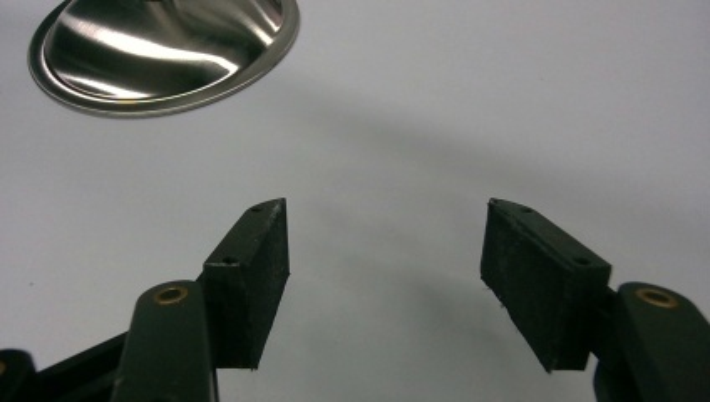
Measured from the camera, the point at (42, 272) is thirteen centimetres away.
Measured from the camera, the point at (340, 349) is eleven centimetres away.
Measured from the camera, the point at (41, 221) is fourteen centimetres away.
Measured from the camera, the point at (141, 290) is thirteen centimetres away.
